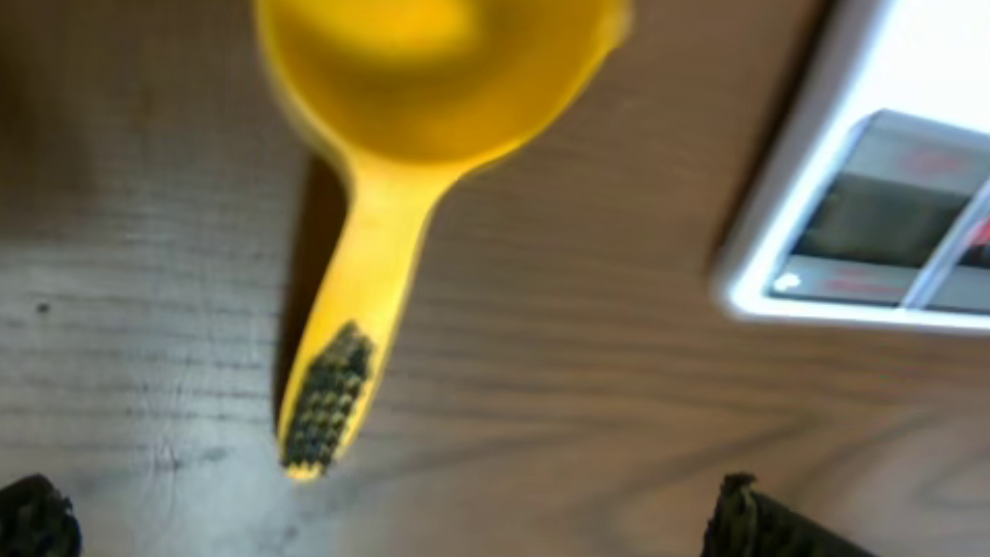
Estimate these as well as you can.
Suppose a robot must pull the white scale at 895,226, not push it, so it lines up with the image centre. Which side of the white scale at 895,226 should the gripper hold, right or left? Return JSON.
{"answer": "left"}
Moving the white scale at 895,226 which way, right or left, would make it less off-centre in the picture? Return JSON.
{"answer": "left"}
